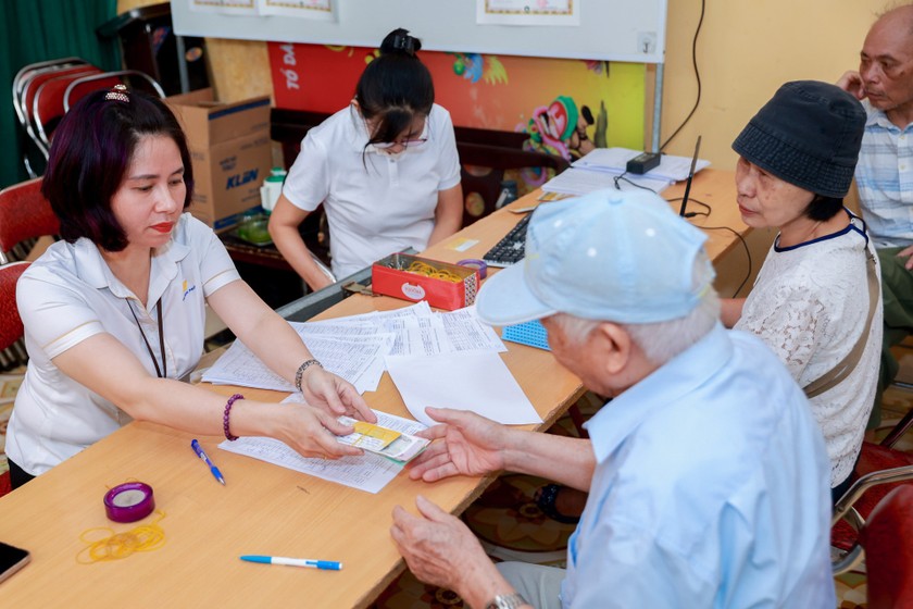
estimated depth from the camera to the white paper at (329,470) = 2.08 meters
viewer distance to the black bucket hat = 2.28 meters
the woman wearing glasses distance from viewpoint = 3.21 meters
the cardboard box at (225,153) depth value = 4.15 meters
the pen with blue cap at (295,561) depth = 1.87 meters
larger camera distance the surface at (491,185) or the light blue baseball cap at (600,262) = the surface at (491,185)
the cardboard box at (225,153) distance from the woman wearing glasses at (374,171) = 1.09 meters
